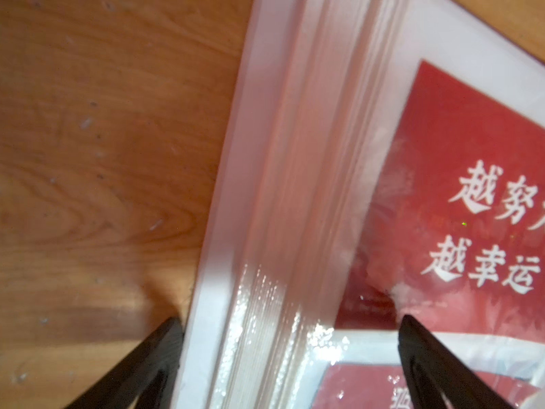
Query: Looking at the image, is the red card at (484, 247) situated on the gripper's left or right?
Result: I'd say right.
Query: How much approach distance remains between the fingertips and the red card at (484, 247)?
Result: It's 0.023 metres.
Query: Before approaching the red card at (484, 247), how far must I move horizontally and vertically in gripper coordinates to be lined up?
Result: Go 0.092 metres right and 0.021 metres up.
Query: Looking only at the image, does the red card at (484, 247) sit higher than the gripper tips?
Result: Yes.
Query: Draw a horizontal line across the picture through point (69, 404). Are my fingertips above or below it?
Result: In the picture, the fingertips are above point (69, 404).
